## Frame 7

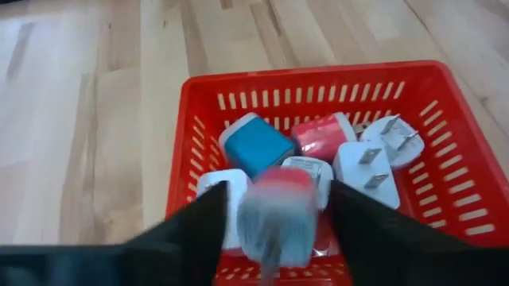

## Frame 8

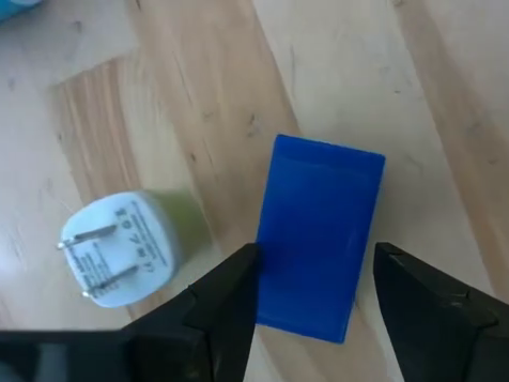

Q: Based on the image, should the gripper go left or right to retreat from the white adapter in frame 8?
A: right
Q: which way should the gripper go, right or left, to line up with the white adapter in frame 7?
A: right
